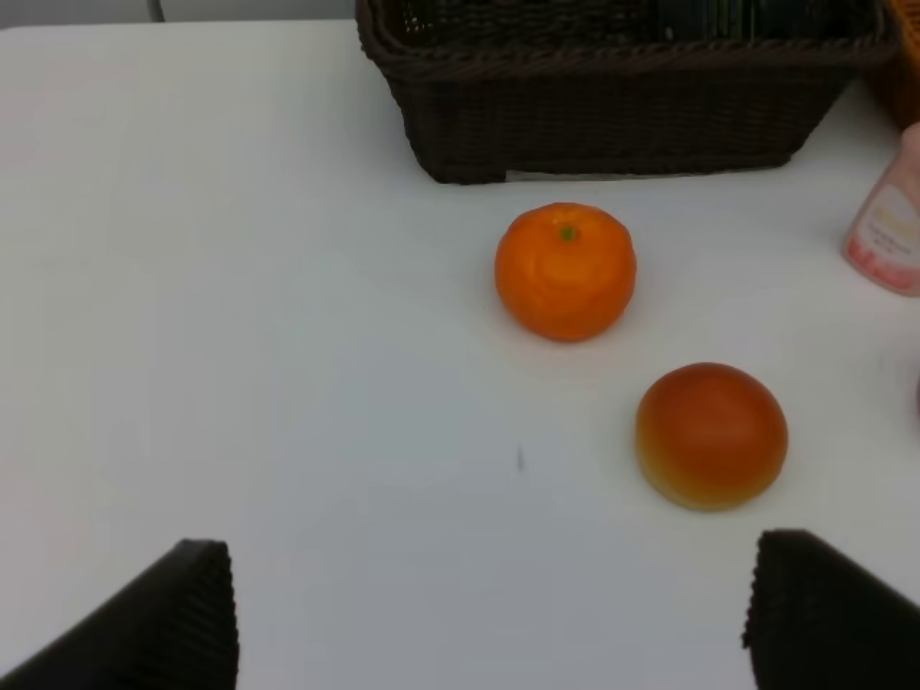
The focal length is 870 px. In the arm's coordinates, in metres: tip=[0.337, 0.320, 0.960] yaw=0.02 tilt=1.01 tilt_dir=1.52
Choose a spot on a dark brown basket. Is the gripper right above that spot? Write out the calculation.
Dark brown basket: pixel (561, 86)
Spot straight below the gripper: below the picture
Gap right in the picture ≈ 0.064 m
Gap up in the picture ≈ 0.315 m
Picture right, in the arm's axes = (cos(yaw), sin(yaw)) = (cos(0.02), sin(0.02)) = (1.000, 0.020)
Picture up, in the arm's axes = (-sin(yaw), cos(yaw)) = (-0.020, 1.000)
Move = gap right × picture right + gap up × picture up = 0.064 × (1.000, 0.020) + 0.315 × (-0.020, 1.000) = (0.058, 0.316) m
Goal = tip + move = (0.337, 0.320) + (0.058, 0.316) = (0.395, 0.636) m
Length of the move = √(0.058² + 0.316²) = 0.321 m
Lined up (within 0.02 m)? 0.321 ≥ 0.02, so no
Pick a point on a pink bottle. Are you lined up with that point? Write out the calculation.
Pink bottle: pixel (883, 240)
Spot straight below the gripper: below the picture
Gap right in the picture ≈ 0.228 m
Gap up in the picture ≈ 0.247 m
Picture right, in the arm's axes = (cos(yaw), sin(yaw)) = (cos(0.02), sin(0.02)) = (1.000, 0.020)
Picture up, in the arm's axes = (-sin(yaw), cos(yaw)) = (-0.020, 1.000)
Move = gap right × picture right + gap up × picture up = 0.228 × (1.000, 0.020) + 0.247 × (-0.020, 1.000) = (0.223, 0.252) m
Goal = tip + move = (0.337, 0.320) + (0.223, 0.252) = (0.560, 0.572) m
Length of the move = √(0.223² + 0.252²) = 0.337 m
Lined up (within 0.02 m)? 0.337 ≥ 0.02, so no
